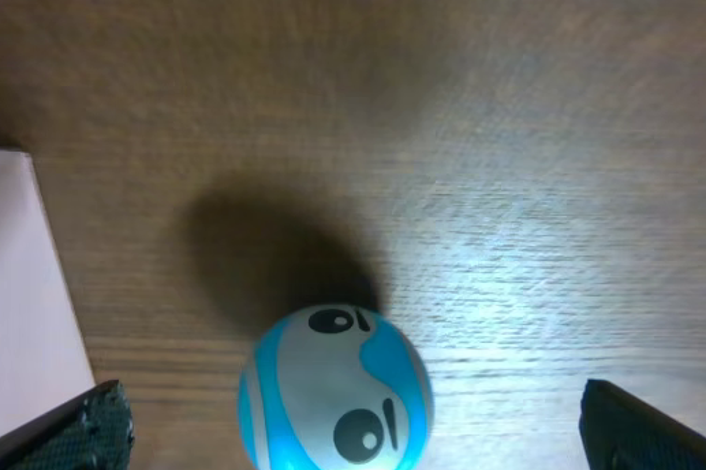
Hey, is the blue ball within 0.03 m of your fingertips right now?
Yes.

